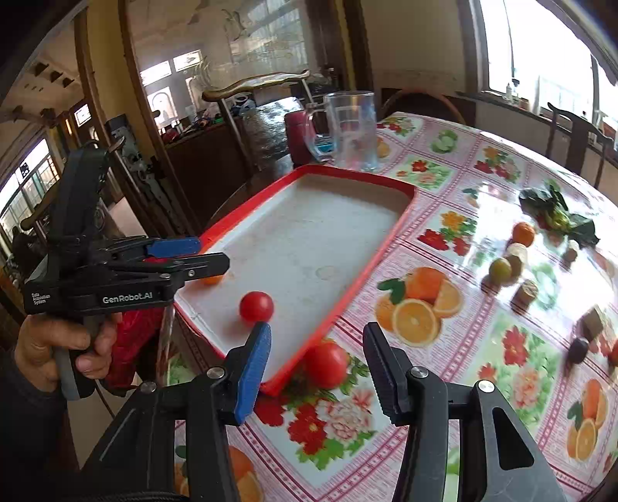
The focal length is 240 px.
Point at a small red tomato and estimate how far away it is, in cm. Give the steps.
Pixel: (256, 306)
Edge pixels: (239, 307), (274, 307)
Apparent size = 274 - 239 = 35 px
Physical size: about 3.1 cm
Depth = focal length * physical size / apparent size = 240 * 3.1 / 35 = 21.3 cm
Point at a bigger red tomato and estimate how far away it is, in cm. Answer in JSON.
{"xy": [326, 365], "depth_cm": 15.5}
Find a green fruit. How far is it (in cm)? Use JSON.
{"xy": [500, 267], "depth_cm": 18.7}
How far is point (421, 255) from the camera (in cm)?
24.2
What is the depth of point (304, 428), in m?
0.144
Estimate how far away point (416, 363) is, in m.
0.164
